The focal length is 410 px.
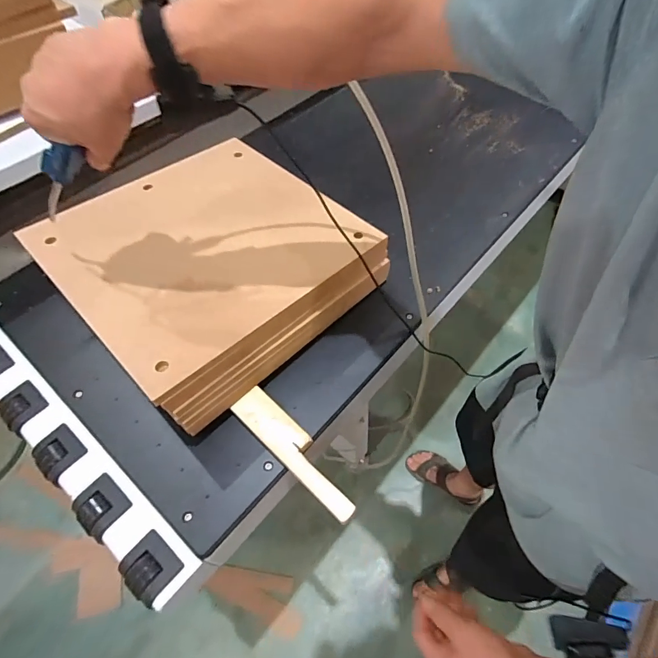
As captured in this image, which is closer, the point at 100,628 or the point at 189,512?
the point at 189,512

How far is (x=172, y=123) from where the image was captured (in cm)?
40.0

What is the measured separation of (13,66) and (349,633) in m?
1.44

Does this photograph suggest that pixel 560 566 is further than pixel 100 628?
No

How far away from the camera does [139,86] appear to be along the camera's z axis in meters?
0.35

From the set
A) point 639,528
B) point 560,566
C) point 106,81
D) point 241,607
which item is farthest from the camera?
point 241,607

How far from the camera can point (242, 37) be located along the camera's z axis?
1.056 ft

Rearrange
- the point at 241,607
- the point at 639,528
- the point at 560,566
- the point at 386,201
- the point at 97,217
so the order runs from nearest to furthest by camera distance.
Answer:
the point at 639,528
the point at 560,566
the point at 97,217
the point at 386,201
the point at 241,607

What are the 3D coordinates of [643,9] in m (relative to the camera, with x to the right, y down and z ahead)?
(0.156, -0.158, 0.194)

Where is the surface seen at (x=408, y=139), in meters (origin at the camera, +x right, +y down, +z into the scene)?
(0.171, -0.401, 0.866)

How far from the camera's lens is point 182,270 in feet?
1.82

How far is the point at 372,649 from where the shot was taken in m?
1.09

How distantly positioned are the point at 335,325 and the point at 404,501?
0.90 metres

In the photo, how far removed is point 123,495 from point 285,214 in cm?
43.1

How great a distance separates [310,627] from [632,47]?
53.61 inches

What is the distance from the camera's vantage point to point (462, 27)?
26.1cm

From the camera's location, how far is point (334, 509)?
463 millimetres

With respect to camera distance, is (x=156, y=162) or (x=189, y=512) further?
(x=156, y=162)

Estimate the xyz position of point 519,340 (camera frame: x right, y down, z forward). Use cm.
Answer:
(70.1, 4.6, 144.0)

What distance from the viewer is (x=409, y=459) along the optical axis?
1.35 metres

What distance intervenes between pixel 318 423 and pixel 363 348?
130 millimetres

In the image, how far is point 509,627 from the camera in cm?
102.3

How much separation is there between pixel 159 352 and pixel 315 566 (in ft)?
3.35
